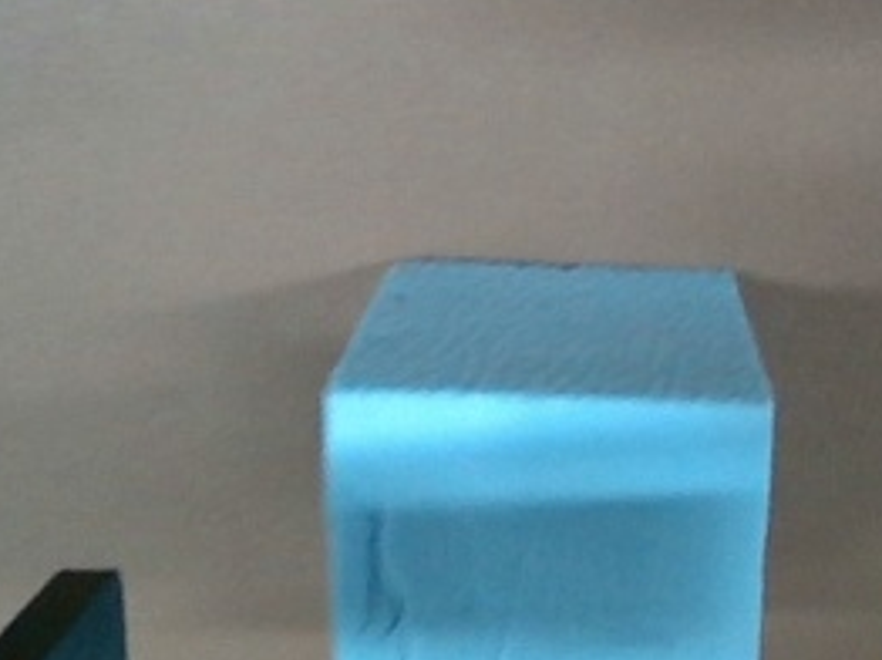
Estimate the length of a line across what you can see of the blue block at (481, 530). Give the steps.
True size ≈ 5.4 cm
Edge pixels: (330, 526), (761, 540)
Apparent size = √((761 − 330)² + (540 − 526)²) = 431 px
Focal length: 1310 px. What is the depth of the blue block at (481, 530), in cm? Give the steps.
Distance from the camera = focal length × true size / apparent size = 1310 × 5.4 / 431 = 16.4 cm
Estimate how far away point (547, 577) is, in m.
0.163
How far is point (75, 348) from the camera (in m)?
0.226
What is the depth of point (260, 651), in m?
0.238
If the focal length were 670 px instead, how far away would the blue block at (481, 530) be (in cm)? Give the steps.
Distance from the camera = focal length × true size / apparent size = 670 × 5.4 / 431 = 8.4 cm
